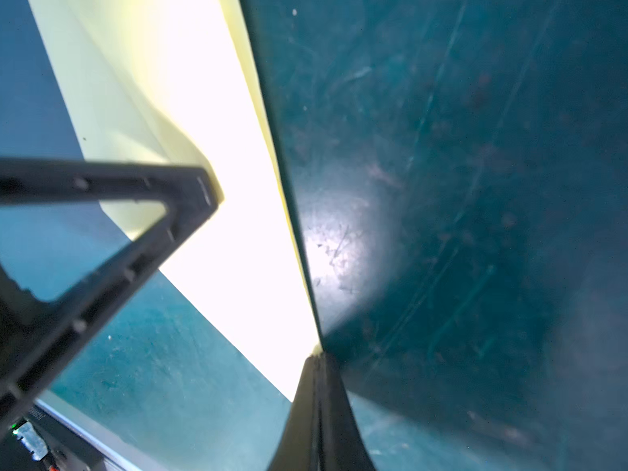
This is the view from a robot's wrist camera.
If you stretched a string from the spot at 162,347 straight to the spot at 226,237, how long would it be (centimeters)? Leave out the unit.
8.3

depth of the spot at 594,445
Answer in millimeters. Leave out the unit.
73

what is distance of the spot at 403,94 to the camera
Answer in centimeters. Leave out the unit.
6.2

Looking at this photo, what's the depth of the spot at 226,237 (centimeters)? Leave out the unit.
10.0

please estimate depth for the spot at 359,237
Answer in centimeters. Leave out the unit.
7.9

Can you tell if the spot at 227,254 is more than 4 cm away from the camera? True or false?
True

